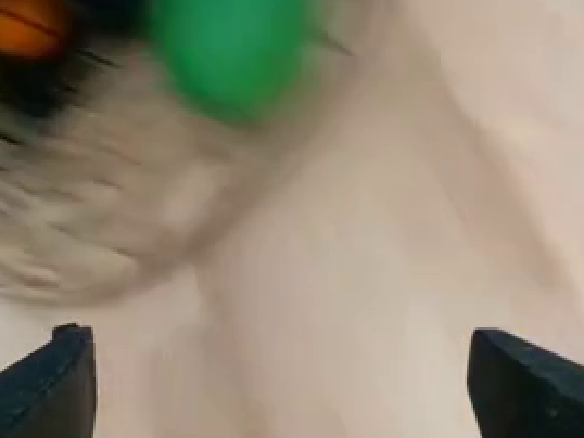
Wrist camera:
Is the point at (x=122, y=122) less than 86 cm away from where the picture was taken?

yep

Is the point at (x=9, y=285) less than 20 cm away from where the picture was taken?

nope

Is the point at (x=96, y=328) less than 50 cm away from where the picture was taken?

yep

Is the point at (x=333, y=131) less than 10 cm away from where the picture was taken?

nope

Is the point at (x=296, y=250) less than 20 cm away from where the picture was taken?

nope

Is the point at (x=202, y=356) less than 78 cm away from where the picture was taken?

yep

